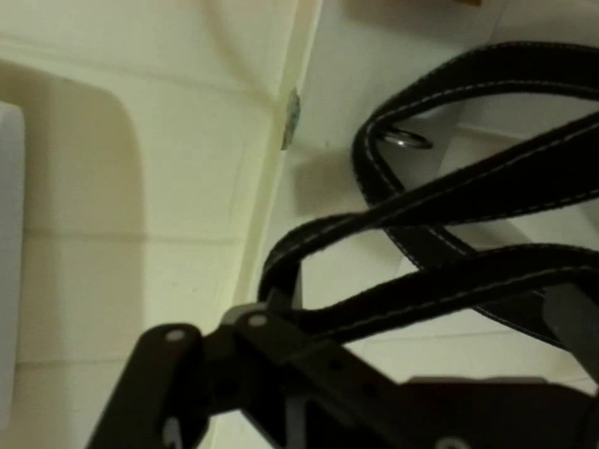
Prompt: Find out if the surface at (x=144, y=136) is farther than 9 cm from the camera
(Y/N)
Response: Y

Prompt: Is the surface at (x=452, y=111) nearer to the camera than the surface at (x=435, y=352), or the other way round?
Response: the surface at (x=452, y=111)

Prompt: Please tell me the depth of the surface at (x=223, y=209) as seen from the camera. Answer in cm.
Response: 24.3 cm

